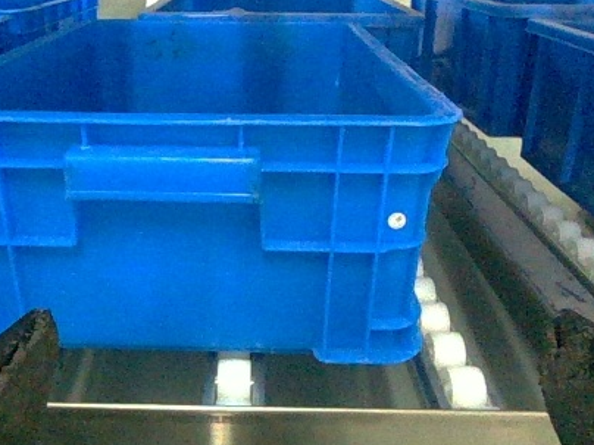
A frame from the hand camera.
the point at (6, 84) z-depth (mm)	432
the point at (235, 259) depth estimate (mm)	348
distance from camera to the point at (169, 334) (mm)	371
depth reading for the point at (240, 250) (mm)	344
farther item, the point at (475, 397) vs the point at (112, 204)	point at (475, 397)
